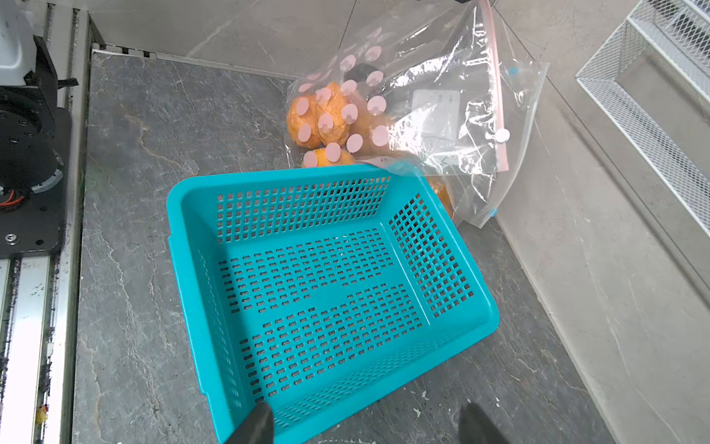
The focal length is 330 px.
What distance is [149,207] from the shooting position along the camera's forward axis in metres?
0.432

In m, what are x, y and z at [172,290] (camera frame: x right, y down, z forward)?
(-0.210, 0.075, 0.390)

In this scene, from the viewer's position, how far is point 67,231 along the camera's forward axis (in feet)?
1.259

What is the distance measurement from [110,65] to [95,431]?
0.475 meters

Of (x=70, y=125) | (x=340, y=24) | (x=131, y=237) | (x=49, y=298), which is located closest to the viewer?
(x=49, y=298)

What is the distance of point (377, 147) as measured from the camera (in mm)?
506

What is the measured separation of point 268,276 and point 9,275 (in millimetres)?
249

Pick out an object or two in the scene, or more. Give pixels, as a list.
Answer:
- zip strip [497,76]

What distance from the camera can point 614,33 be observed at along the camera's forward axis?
42.6 centimetres

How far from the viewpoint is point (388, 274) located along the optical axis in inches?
20.08

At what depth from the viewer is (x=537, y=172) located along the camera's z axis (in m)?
0.648

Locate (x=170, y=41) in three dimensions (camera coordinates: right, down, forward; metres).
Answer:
(-0.339, -0.311, 0.632)

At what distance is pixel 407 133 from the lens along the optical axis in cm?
49.9

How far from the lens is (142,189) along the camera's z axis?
441 mm

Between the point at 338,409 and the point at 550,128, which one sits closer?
the point at 338,409

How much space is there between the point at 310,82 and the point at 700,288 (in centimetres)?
67.4

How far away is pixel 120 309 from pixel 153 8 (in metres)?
0.489

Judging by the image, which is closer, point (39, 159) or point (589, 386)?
point (39, 159)
